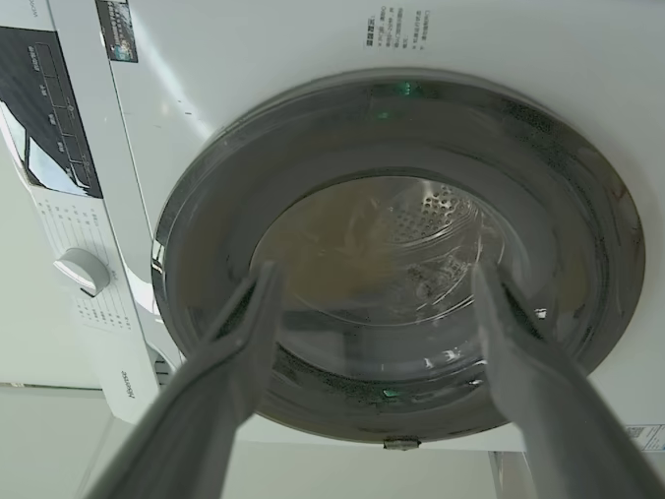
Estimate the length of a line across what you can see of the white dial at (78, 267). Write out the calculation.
Actual span ≈ 5.3 cm
Edges: (64, 253), (101, 290)
Apparent span = √((101 - 64)² + (290 - 253)²) = 52 px
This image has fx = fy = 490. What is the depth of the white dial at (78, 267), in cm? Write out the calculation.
Depth = focal length × actual span / apparent span = 490 × 5.3 / 52 = 49.9 cm
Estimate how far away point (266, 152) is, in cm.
38.5
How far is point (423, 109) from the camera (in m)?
0.36
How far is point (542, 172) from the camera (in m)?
0.40
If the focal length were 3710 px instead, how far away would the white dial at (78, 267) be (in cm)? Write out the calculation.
Depth = focal length × actual span / apparent span = 3710 × 5.3 / 52 = 378.1 cm
